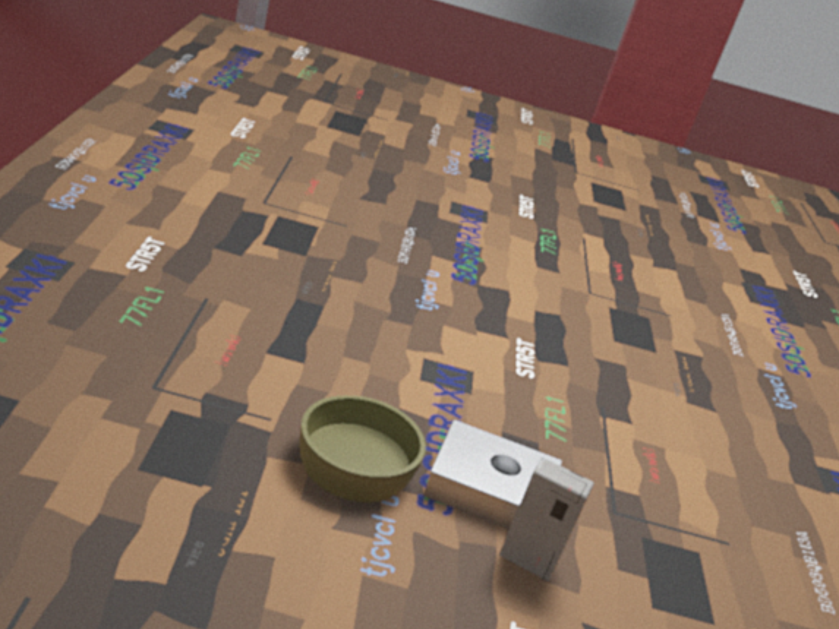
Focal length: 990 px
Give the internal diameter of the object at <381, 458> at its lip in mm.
73
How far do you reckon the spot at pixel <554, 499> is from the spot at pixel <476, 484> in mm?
65
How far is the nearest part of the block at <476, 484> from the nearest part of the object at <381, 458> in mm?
8
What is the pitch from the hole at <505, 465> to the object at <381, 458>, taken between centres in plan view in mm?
94
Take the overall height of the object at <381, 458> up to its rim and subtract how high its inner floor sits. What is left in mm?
19
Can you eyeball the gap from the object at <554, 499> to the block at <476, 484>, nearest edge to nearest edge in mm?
10
